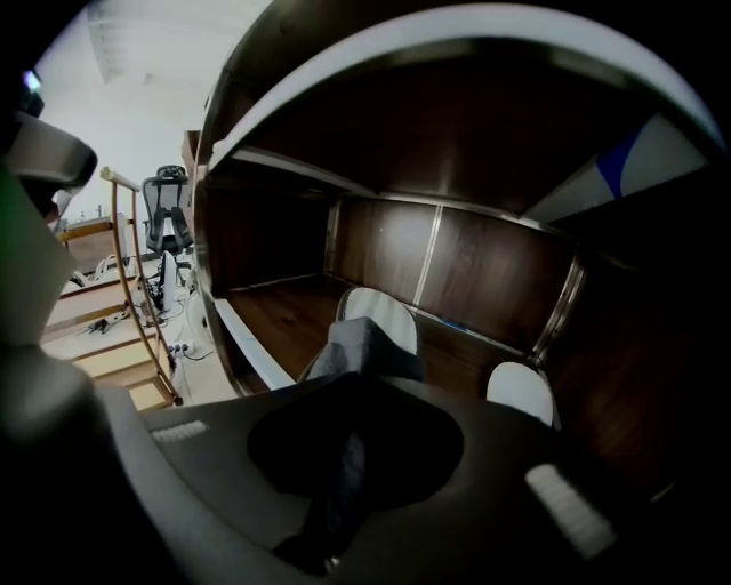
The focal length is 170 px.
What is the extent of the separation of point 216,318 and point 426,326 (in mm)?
537

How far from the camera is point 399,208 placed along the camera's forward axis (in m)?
0.453

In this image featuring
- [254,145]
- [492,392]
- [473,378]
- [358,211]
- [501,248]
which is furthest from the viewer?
[358,211]

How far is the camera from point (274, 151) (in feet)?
0.643

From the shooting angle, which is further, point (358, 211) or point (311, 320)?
point (358, 211)

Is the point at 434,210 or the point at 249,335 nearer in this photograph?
the point at 249,335

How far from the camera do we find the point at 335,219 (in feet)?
1.965

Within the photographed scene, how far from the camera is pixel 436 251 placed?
41.8 centimetres

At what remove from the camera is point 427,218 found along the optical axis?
0.413 metres

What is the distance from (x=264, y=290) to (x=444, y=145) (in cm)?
47.3

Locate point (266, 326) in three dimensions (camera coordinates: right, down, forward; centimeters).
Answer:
(-17.8, 6.8, 29.3)

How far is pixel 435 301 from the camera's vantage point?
44.5 cm

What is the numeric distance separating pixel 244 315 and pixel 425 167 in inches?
16.06

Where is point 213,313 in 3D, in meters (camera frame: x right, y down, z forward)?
(-0.386, 0.063, 0.360)

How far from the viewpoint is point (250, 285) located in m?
0.432

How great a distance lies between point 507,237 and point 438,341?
0.286 meters

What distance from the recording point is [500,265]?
0.335 meters

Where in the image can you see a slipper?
[384, 307]
